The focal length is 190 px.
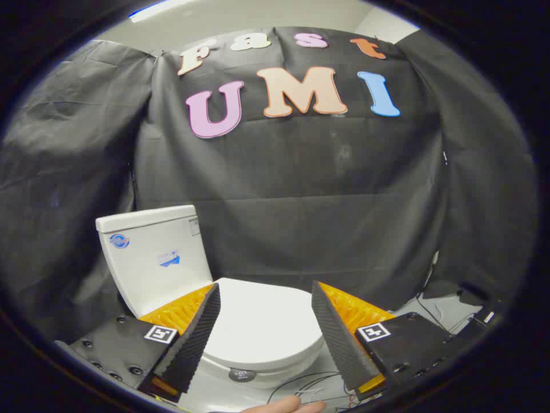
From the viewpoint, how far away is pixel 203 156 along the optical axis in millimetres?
765

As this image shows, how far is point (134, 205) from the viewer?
762 mm

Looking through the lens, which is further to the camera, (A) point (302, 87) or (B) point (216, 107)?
(B) point (216, 107)

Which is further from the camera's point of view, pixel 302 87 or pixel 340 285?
pixel 340 285

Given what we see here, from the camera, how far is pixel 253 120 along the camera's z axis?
2.315 ft

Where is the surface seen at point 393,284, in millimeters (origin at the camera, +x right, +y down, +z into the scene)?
(583, 426, 703)

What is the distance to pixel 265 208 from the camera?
75.2 centimetres

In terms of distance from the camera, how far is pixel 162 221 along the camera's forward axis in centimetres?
47.9

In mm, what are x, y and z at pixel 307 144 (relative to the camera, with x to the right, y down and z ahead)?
(131, -281, 702)

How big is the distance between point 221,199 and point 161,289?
473 mm

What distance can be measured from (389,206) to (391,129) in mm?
399

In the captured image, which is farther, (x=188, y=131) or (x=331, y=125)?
(x=188, y=131)

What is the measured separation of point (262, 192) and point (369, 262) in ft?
1.904

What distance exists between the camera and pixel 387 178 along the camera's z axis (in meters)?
0.698

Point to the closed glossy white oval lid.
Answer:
(262,324)

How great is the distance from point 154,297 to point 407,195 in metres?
1.057

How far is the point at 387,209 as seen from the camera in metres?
0.711

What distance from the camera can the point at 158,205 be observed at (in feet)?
2.564
